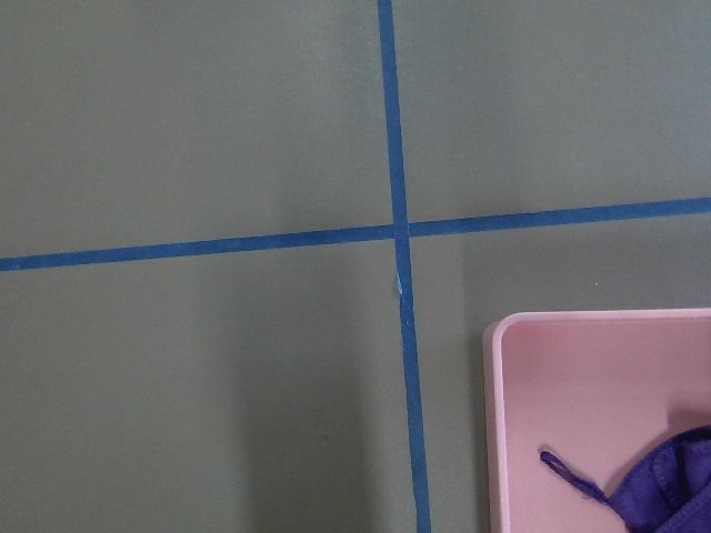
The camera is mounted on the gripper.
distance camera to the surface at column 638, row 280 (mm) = 341
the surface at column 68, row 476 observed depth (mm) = 374
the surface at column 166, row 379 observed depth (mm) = 371
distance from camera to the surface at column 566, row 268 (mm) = 347
